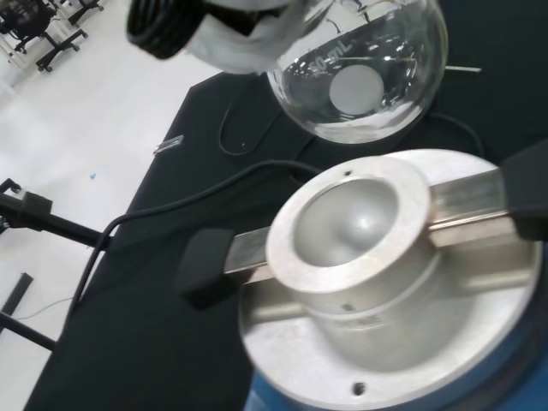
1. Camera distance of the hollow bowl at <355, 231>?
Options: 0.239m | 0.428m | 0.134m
0.239m
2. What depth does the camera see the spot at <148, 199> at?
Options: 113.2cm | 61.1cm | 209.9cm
61.1cm
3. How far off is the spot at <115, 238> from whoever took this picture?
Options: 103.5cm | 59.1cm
59.1cm
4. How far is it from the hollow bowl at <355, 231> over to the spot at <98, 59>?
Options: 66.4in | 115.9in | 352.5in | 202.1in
202.1in
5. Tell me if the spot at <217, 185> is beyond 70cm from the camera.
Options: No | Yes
No
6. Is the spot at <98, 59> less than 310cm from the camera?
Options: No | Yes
No
